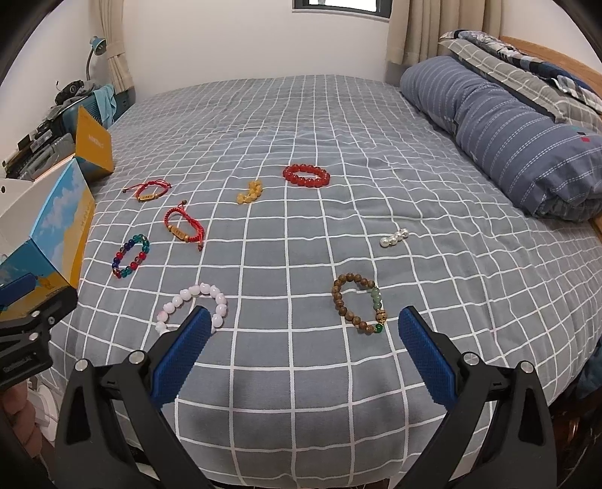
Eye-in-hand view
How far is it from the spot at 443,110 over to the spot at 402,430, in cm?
82.8 centimeters
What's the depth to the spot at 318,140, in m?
0.511 meters
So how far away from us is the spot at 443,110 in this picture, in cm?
57.0 centimeters
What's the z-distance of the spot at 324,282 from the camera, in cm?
24.0 centimeters
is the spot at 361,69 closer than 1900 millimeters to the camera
yep
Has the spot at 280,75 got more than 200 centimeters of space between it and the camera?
nope
